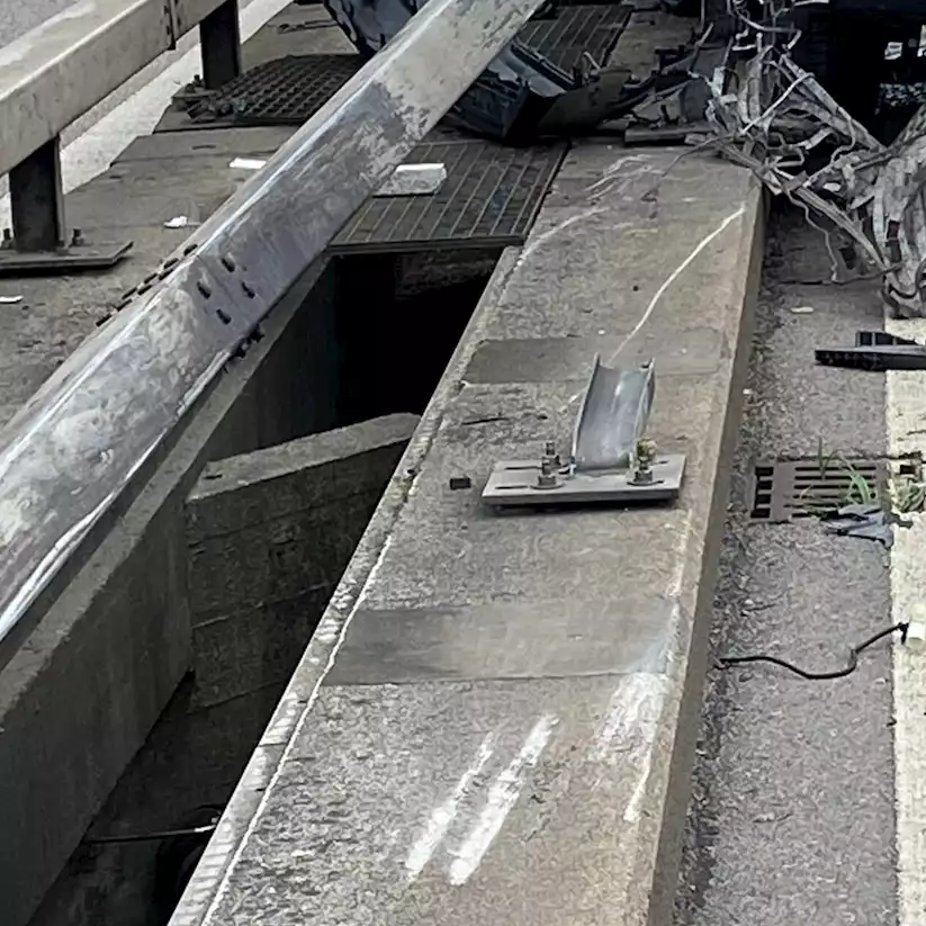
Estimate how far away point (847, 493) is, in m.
5.105
